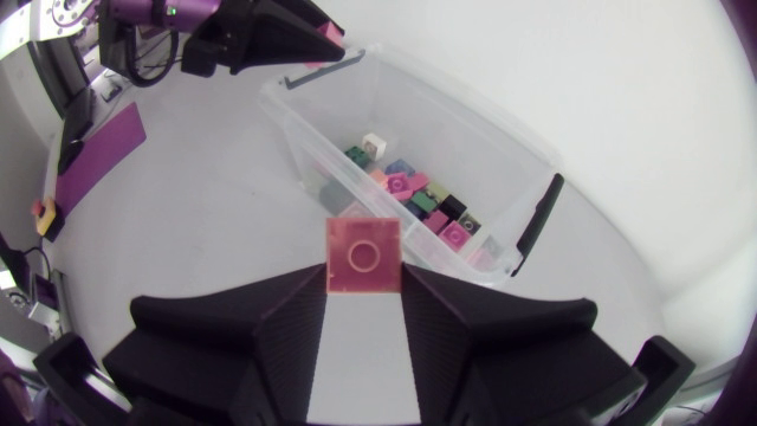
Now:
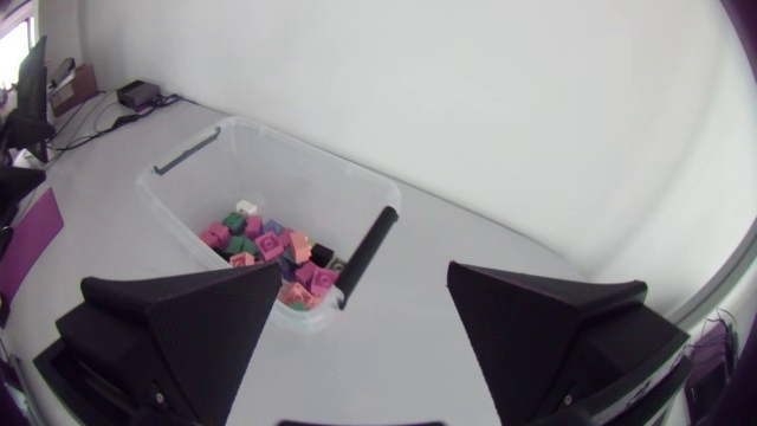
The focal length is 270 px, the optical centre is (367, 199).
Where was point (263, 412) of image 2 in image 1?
[350, 369]
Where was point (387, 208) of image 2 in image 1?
[557, 175]
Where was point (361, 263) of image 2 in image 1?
[537, 228]
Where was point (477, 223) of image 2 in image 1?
[588, 212]
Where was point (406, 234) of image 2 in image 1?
hidden
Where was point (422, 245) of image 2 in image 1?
hidden
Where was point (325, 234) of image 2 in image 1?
[460, 187]
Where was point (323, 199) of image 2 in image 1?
[473, 149]
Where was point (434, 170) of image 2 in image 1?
[561, 147]
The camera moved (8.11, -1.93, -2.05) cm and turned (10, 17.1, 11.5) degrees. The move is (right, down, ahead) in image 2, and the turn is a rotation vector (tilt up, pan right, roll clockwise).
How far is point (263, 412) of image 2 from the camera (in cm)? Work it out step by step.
In image 1: (350, 369)
Lens distortion: too large to triangulate
Estimated depth ≈ 23.4 cm
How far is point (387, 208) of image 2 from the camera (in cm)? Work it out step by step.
In image 1: (557, 175)
Lens distortion: too large to triangulate
Estimated depth ≈ 26.5 cm
